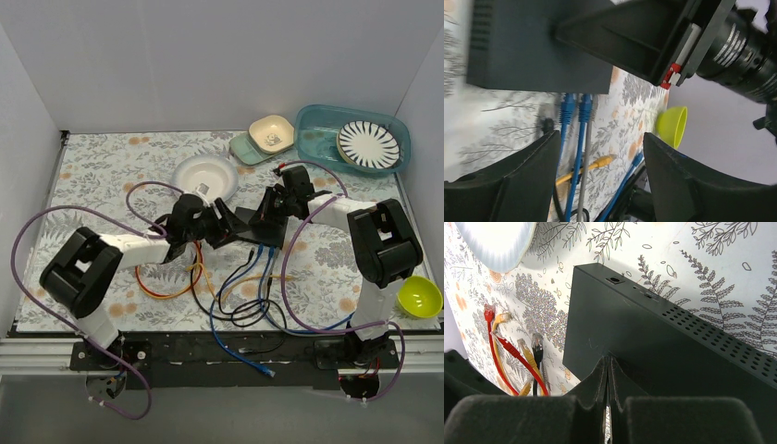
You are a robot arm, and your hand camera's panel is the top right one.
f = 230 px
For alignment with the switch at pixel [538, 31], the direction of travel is left.
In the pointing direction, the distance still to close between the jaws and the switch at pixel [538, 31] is 6 centimeters.
